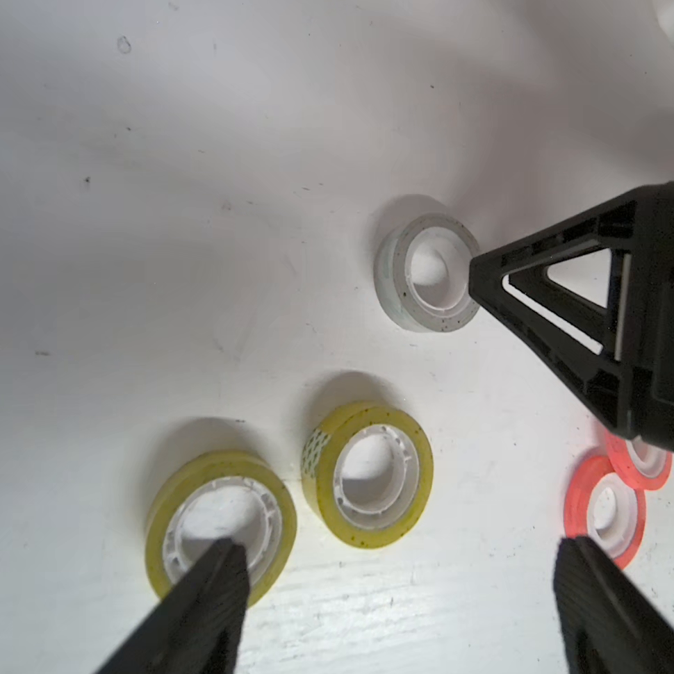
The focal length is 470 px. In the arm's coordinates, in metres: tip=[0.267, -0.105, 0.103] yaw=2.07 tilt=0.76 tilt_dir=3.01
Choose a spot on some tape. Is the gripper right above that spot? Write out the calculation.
Tape: pixel (225, 497)
Spot straight below the gripper: (284, 463)
Gap right in the image ~ -0.020 m
Gap up in the image ~ -0.008 m
Image right, in the arm's axes = (cos(yaw), sin(yaw)) = (cos(2.07), sin(2.07)) = (-0.479, 0.878)
Image up, in the arm's axes = (-sin(yaw), cos(yaw)) = (-0.878, -0.479)
Move = gap right * image right + gap up * image up = -0.020 * (-0.479, 0.878) + (-0.008) * (-0.878, -0.479) = (0.017, -0.014) m
Target = tip + move = (0.267, -0.105) + (0.017, -0.014) = (0.284, -0.119) m
Length of the move = sqrt(0.017**2 + (-0.014)**2) = 0.022 m
Lined up (within 0.02 m)? 0.022 >= 0.02, so no
